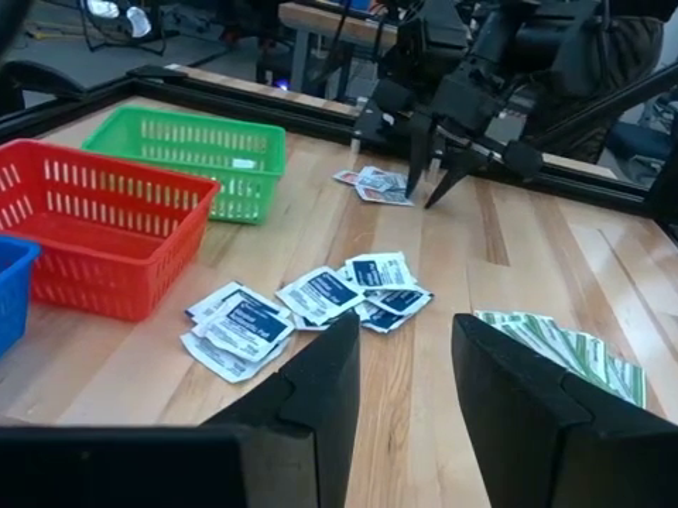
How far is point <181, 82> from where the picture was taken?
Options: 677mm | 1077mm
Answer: 677mm
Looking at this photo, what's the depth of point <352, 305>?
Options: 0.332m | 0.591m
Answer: 0.332m
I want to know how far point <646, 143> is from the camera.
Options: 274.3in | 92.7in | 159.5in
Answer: 92.7in
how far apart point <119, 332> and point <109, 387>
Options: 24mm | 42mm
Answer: 42mm
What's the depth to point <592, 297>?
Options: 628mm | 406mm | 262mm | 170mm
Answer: 406mm
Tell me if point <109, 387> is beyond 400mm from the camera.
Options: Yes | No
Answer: No
